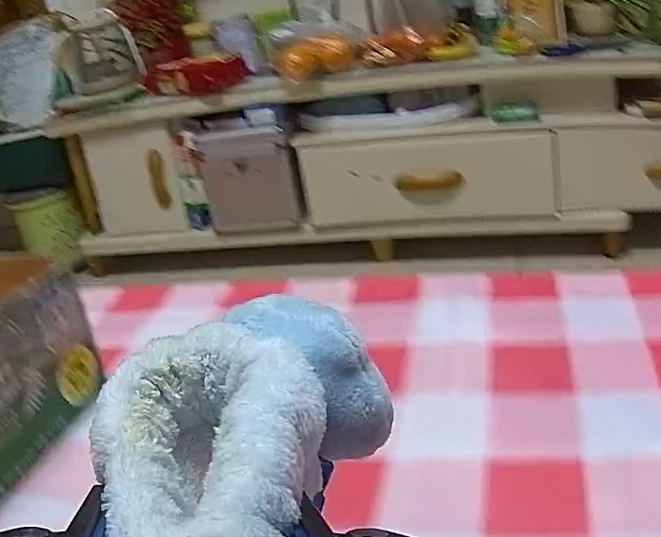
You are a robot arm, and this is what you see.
Along the viewing direction, how far away is pixel (298, 264)?
Answer:
approximately 1.57 meters
Please report the distance between the lens and pixel (117, 491).
Answer:
approximately 0.11 meters
How far into the scene is pixel (645, 102), counting from the camera?
Answer:
approximately 1.27 meters
What's the camera depth reading for pixel (244, 187)?
Answer:
approximately 1.47 meters
How far is pixel (655, 84) from me, looking through this camera?
Answer:
approximately 1.31 meters
I want to know how far pixel (224, 132) is from the camera.
Answer:
approximately 1.44 meters
From this vantage point, how far off is pixel (633, 12)?
Answer:
approximately 1.31 meters
what's the real distance pixel (298, 264) to pixel (244, 187)
Answer:
approximately 0.22 meters
